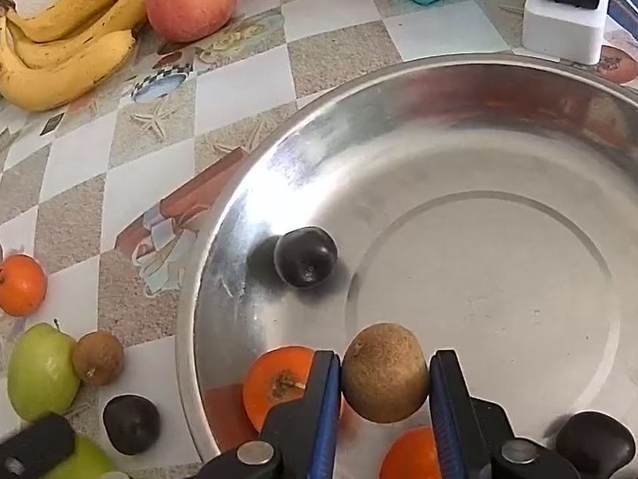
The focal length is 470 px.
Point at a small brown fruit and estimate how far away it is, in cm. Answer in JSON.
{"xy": [383, 375], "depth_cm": 10.8}
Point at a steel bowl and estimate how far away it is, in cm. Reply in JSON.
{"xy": [527, 214], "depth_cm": 19.9}
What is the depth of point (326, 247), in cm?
18.8
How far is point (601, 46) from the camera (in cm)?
23.3
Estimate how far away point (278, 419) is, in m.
0.09
